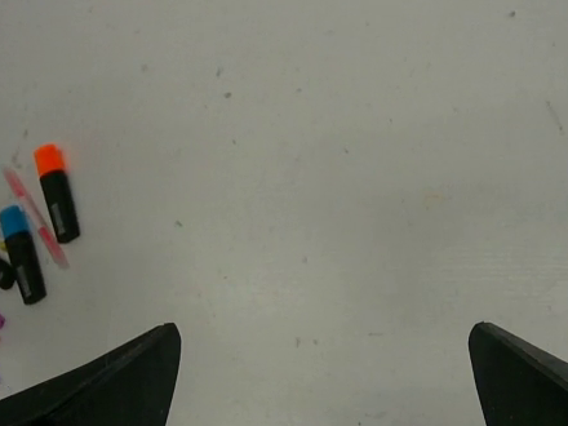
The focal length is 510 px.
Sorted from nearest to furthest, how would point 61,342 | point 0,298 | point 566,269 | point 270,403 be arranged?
point 566,269 < point 270,403 < point 61,342 < point 0,298

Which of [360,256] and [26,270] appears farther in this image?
[26,270]

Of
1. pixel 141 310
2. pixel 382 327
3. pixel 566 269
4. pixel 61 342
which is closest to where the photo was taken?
pixel 566 269

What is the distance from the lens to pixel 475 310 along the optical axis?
34.2 centimetres

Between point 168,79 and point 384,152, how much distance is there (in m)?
0.236

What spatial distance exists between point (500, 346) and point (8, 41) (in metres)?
0.677

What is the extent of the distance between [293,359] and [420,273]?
11.9 cm

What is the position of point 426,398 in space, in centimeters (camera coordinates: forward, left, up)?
(34.2, -10.0, -13.0)

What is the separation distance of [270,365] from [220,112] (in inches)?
9.07

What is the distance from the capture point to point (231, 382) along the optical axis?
0.409m

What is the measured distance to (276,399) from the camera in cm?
38.9

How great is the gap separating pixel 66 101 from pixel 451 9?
400 millimetres

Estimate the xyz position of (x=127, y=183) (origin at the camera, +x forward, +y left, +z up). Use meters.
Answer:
(0.505, 0.149, 0.027)

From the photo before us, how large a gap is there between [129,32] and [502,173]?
1.317 ft

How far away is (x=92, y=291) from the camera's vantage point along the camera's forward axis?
0.494 m

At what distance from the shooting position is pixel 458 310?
1.137 ft

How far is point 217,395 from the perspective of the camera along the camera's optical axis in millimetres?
412

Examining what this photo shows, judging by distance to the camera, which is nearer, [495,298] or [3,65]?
[495,298]

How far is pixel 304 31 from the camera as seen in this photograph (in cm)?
45.7

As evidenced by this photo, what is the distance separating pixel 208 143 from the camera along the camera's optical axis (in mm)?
473

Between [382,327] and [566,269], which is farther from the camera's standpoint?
[382,327]

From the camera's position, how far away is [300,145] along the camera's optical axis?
1.418 feet

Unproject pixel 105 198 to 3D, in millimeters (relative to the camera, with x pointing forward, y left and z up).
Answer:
(513, 173, 14)
